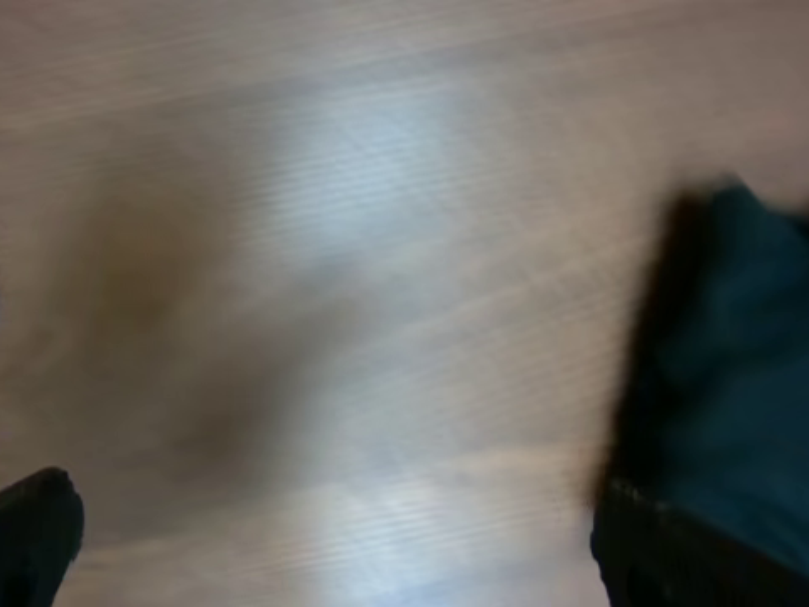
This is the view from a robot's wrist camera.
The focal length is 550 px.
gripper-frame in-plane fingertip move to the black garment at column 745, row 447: right: 0.230 meters; down: 0.134 meters
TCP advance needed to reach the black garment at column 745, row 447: 0.168 meters
